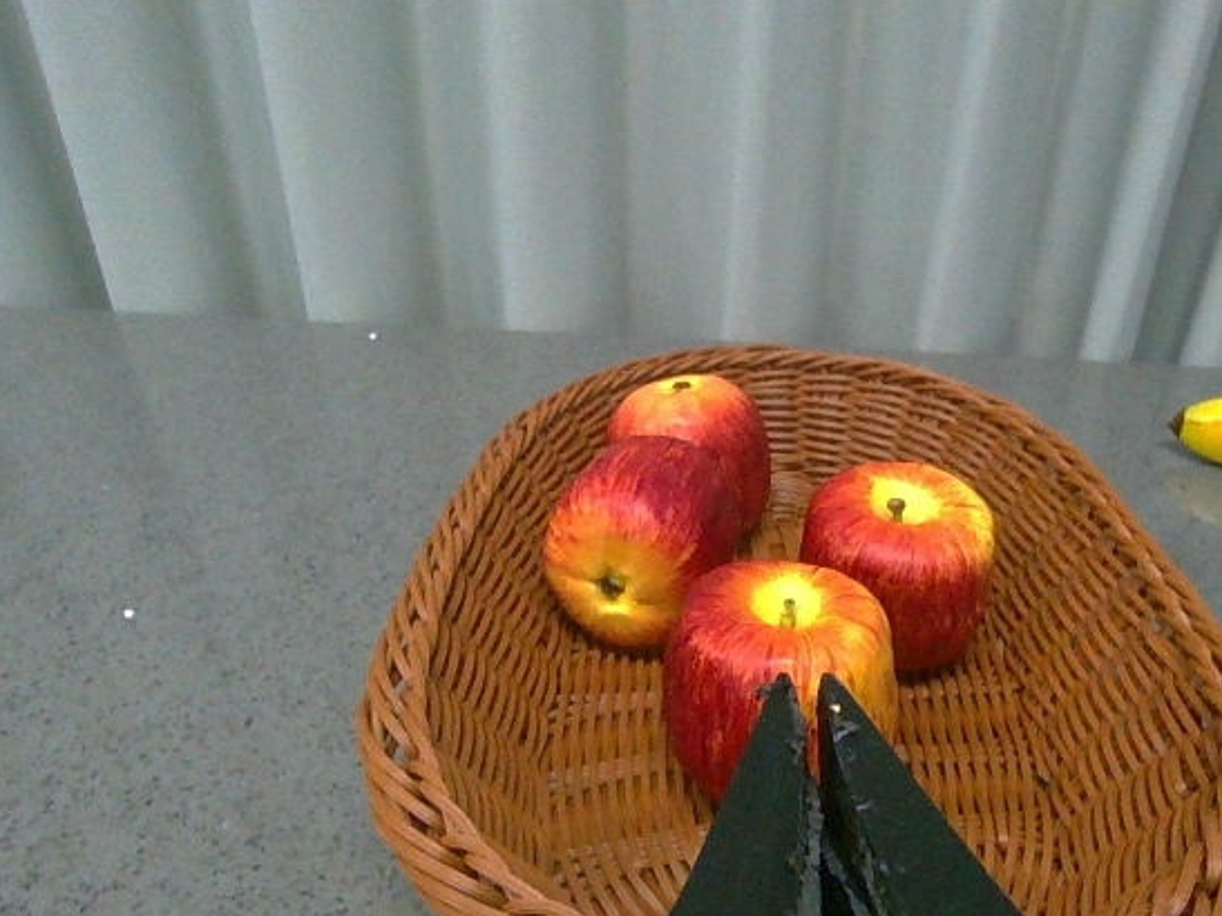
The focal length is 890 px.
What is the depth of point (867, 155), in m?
0.616
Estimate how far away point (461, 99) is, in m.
0.604
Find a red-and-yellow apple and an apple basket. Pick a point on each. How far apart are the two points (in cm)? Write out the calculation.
Red-and-yellow apple: pixel (646, 517), depth ≈ 29.0 cm
Apple basket: pixel (1098, 747), depth ≈ 26.3 cm
Difference in the image plane ≈ 15.2 cm
Depth difference = 29.0 - 26.3 = 2.7 cm
Distance = sqrt(difference in the image plane^2 + depth difference^2) = sqrt(15.2^2 + 2.7^2) = 15.4 cm
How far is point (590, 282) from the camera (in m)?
0.654
